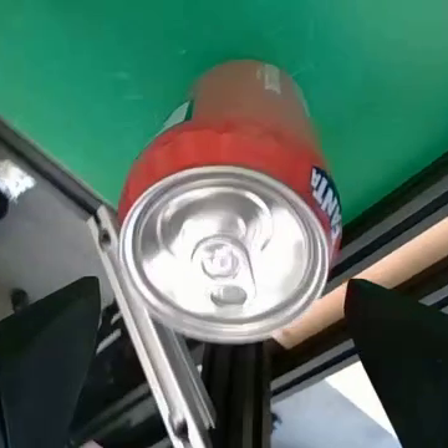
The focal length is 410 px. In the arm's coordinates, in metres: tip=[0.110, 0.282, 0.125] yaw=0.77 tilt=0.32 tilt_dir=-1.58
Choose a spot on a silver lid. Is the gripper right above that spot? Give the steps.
Silver lid: at (225, 249)
Going straight down, the gripper lands at: (226, 283)
Gap right in the image ≈ -0.002 m
Gap up in the image ≈ 0.011 m
Image right, in the arm's axes = (cos(yaw), sin(yaw)) = (cos(0.77), sin(0.77)) = (0.718, 0.696)
Image up, in the arm's axes = (-sin(yaw), cos(yaw)) = (-0.696, 0.718)
Move = gap right × image right + gap up × image up = -0.002 × (0.718, 0.696) + 0.011 × (-0.696, 0.718) = (-0.009, 0.007) m
Goal = tip + move = (0.110, 0.282) + (-0.009, 0.007) = (0.101, 0.289) m
Length of the move = √((-0.009)² + 0.007²) = 0.011 m
Lined up (within 0.02 m)? 0.011 < 0.02, so yes
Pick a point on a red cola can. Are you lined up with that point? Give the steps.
Red cola can: at (230, 203)
Going straight down, the gripper lands at: (226, 283)
Gap right in the image ≈ -0.001 m
Gap up in the image ≈ 0.023 m
Image right, in the arm's axes = (cos(yaw), sin(yaw)) = (cos(0.77), sin(0.77)) = (0.718, 0.696)
Image up, in the arm's axes = (-sin(yaw), cos(yaw)) = (-0.696, 0.718)
Move = gap right × image right + gap up × image up = -0.001 × (0.718, 0.696) + 0.023 × (-0.696, 0.718) = (-0.017, 0.016) m
Goal = tip + move = (0.110, 0.282) + (-0.017, 0.016) = (0.093, 0.298) m
Length of the move = √((-0.017)² + 0.016²) = 0.023 m
Lined up (within 0.02 m)? 0.023 ≥ 0.02, so no
